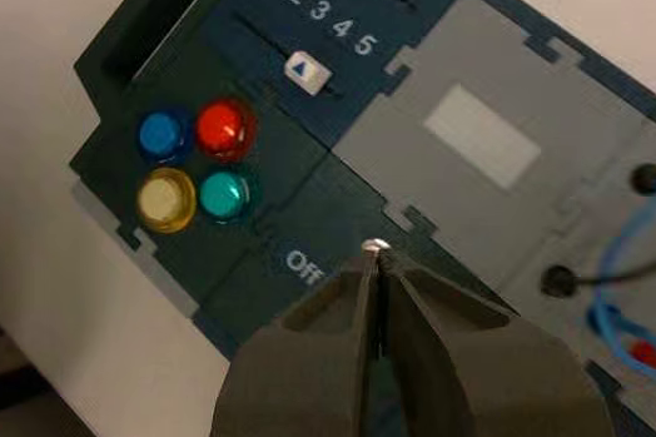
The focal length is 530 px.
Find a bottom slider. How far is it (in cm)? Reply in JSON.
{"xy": [308, 71], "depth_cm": 24.2}
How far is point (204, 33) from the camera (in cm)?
27.3
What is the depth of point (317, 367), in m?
0.075
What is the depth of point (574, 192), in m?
0.225
